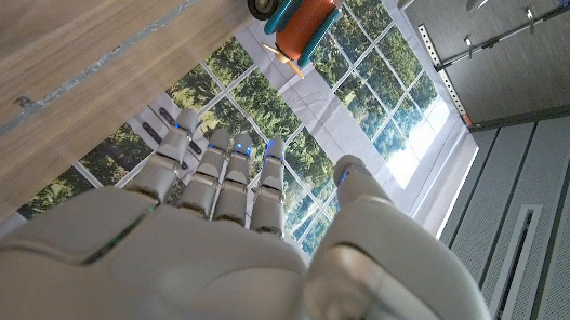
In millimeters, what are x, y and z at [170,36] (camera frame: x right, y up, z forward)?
(-166, 165, 337)

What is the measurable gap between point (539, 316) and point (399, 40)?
4.296 ft

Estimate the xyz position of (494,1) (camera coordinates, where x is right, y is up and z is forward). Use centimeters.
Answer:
(125.4, 88.0, 156.9)

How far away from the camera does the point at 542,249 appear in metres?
1.343

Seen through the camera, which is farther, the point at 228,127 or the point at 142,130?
the point at 228,127

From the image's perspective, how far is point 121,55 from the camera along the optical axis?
272 millimetres

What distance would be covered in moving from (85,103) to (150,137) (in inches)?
8.40

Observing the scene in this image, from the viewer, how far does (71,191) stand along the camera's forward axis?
1.399 ft

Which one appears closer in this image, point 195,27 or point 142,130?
point 195,27

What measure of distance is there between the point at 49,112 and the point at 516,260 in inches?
76.13

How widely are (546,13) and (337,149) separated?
1673mm

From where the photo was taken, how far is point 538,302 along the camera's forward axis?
1208 mm

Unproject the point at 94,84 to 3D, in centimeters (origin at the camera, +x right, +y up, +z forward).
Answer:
(-23.2, 8.5, 27.6)

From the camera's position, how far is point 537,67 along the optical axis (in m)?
1.674

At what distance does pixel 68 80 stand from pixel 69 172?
0.291 meters

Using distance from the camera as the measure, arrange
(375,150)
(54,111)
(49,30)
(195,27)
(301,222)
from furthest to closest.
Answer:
(375,150), (301,222), (195,27), (54,111), (49,30)

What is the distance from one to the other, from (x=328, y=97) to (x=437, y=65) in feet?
5.604

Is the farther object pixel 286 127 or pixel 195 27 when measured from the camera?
pixel 286 127

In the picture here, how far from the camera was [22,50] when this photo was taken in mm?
163

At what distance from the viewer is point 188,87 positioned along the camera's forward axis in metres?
0.551

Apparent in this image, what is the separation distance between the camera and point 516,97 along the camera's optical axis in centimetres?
185.2

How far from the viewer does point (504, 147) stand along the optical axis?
1895mm

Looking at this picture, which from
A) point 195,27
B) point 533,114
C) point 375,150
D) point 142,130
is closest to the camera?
point 195,27
